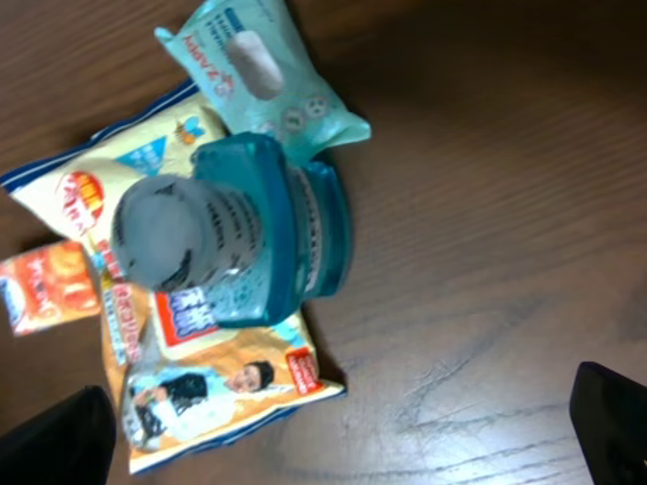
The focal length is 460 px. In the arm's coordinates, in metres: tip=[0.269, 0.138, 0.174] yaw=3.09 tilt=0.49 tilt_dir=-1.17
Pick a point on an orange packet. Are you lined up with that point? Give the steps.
Orange packet: at (42, 279)
Going straight down, the gripper lands at: (400, 310)
Offset right in the image ~ -0.231 m
Offset up in the image ~ 0.016 m
Image right, in the arm's axes = (cos(yaw), sin(yaw)) = (cos(3.09), sin(3.09)) = (-0.999, 0.052)
Image up, in the arm's axes = (-sin(yaw), cos(yaw)) = (-0.052, -0.999)
Move = offset right * image right + offset up * image up = -0.231 * (-0.999, 0.052) + 0.016 * (-0.052, -0.999) = (0.230, -0.028) m
Target = tip + move = (0.269, 0.138) + (0.230, -0.028) = (0.499, 0.110) m
Distance to move = sqrt(0.230**2 + (-0.028)**2) = 0.232 m
Lined up (within 0.02 m)? 0.232 >= 0.02, so no
